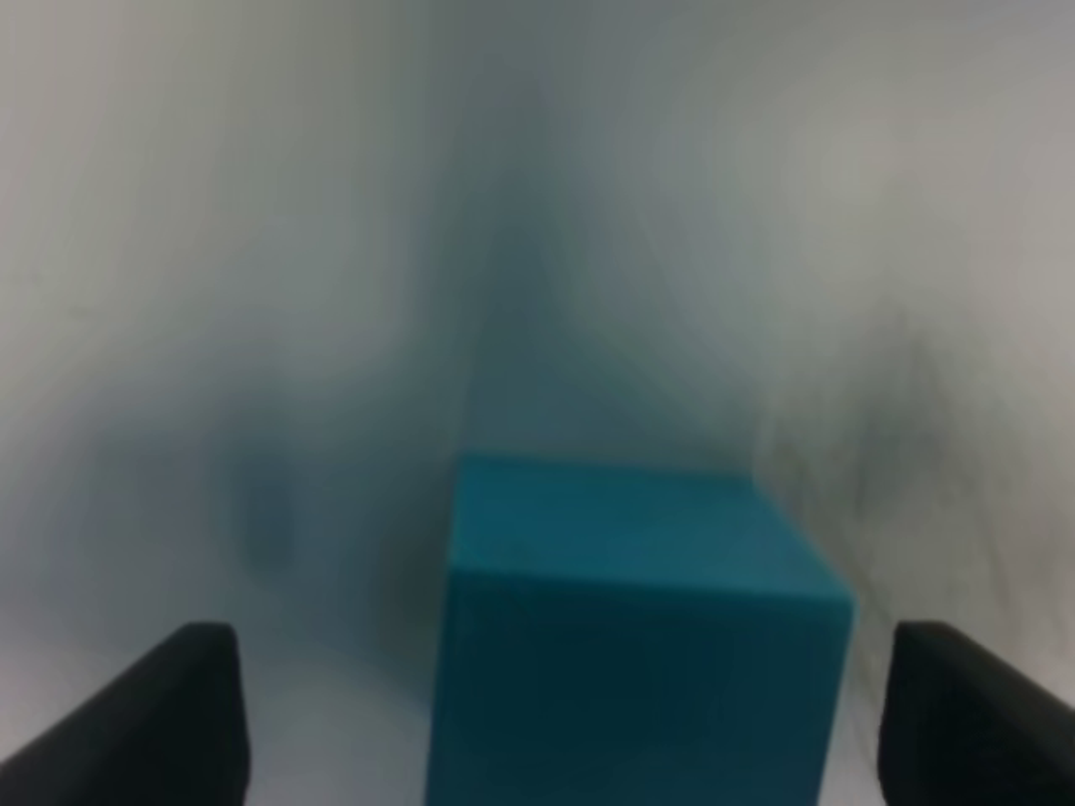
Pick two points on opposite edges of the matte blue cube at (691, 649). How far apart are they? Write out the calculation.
Real span ≈ 4.1 cm
Edges: (444, 630), (844, 661)
Span in pixels = √((844 - 444)² + (661 - 630)²) = 401 px
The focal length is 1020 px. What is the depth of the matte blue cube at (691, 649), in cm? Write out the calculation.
Distance = focal length · real span / span in pixels = 1020 · 4.1 / 401 = 10.4 cm
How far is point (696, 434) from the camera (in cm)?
12.4
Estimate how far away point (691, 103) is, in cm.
11.7
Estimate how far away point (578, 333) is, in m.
0.120
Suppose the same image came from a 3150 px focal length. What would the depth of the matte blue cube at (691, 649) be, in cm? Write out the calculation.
Distance = focal length · real span / span in pixels = 3150 · 4.1 / 401 = 32.2 cm
